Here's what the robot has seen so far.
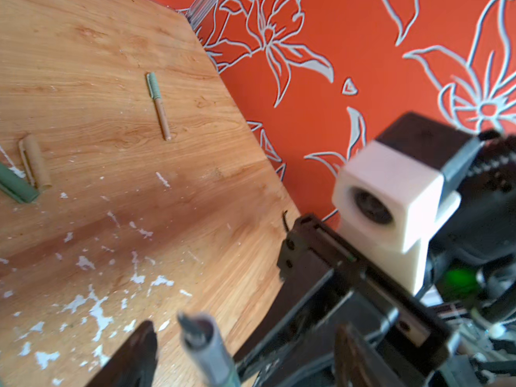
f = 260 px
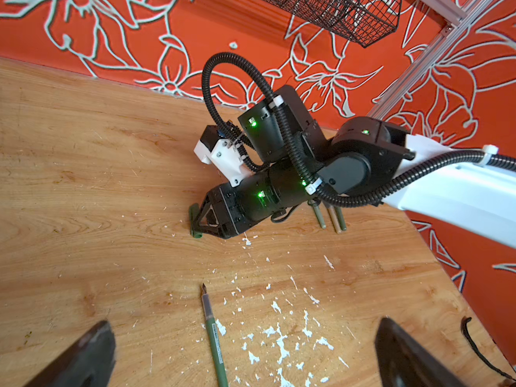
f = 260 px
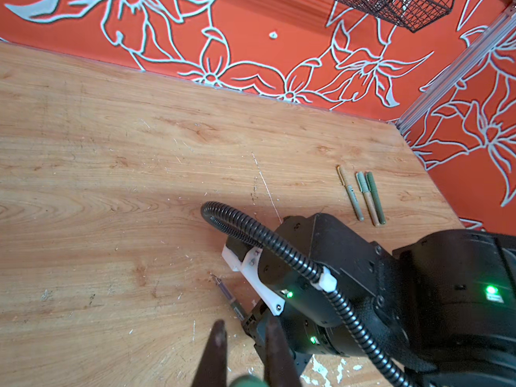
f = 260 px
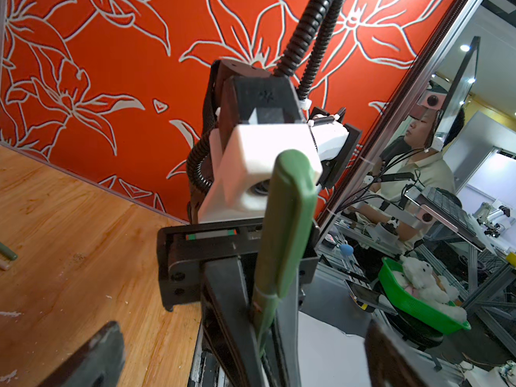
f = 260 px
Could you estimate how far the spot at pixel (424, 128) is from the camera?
The depth is 70.5 cm.

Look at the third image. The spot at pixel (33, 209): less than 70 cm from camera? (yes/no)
Yes

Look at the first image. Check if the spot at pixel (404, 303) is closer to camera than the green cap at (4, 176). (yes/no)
Yes

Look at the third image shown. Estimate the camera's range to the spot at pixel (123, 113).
I'd say 46.8 cm.

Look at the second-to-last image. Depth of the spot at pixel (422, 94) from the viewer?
Around 85.4 cm.

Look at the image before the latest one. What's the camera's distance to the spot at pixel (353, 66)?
Looks like 71.0 cm.

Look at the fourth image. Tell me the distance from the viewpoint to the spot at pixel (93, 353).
7.7 cm from the camera.

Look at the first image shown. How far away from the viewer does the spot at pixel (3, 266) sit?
Its depth is about 20.6 cm.

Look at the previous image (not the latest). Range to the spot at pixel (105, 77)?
I'd say 50.0 cm.

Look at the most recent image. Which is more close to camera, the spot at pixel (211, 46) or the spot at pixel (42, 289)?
The spot at pixel (42, 289) is closer.

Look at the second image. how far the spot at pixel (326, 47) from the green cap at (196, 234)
It comes to 55.8 cm.

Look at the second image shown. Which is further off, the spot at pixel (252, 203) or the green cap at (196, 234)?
The green cap at (196, 234) is the more distant one.

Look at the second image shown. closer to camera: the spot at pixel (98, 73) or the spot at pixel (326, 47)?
The nearer one is the spot at pixel (98, 73).

